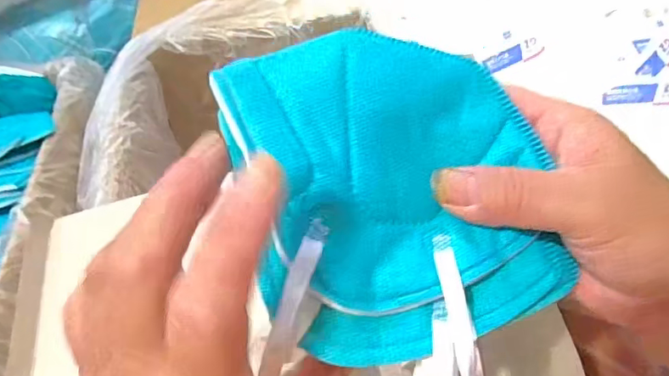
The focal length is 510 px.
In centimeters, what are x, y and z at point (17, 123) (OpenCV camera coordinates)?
(-46.0, -9.3, 81.9)

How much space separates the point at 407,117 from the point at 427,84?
0.64 inches

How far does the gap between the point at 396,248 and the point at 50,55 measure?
1199 mm

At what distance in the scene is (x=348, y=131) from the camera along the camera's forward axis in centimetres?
18.2

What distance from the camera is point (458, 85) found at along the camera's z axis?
0.202 m

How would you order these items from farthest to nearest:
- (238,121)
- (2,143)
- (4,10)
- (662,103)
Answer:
(4,10) → (2,143) → (662,103) → (238,121)

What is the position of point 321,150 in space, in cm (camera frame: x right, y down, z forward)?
(-0.4, -1.3, 17.7)

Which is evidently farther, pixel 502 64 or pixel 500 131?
pixel 502 64

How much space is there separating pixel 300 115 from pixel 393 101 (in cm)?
3.7

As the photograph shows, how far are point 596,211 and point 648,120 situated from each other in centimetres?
49.8

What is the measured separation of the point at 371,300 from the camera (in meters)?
0.182

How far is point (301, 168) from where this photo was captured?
0.572 feet

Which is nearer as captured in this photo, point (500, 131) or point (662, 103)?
point (500, 131)

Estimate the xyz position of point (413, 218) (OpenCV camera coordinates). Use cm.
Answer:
(3.1, 1.2, 19.3)

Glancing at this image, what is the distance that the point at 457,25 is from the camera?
0.728m

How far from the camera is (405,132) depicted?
0.194 metres

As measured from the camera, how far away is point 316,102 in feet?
0.599

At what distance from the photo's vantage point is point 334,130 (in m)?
0.181

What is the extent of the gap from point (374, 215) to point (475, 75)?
0.073m

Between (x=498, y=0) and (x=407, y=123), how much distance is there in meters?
0.665

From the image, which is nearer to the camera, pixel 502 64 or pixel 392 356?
pixel 392 356

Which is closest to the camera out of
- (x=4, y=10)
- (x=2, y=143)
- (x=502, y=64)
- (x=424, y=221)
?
(x=424, y=221)

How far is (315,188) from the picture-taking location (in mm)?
176
